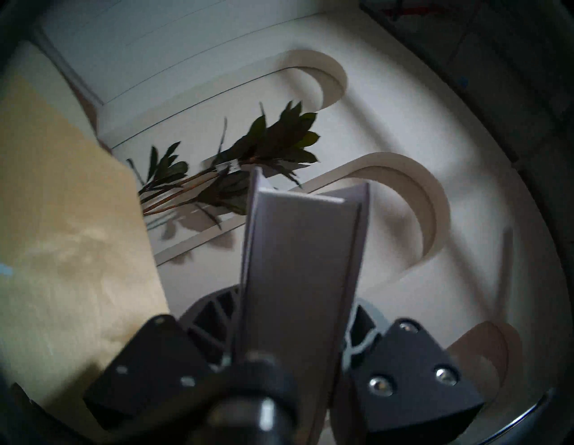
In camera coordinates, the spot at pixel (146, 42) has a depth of 159 cm.
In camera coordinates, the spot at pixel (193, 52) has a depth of 187 cm.
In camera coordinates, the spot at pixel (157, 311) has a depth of 43 cm.
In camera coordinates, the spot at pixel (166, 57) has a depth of 179 cm.
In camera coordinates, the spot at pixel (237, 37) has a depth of 194 cm.
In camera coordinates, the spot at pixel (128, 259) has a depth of 42 cm.
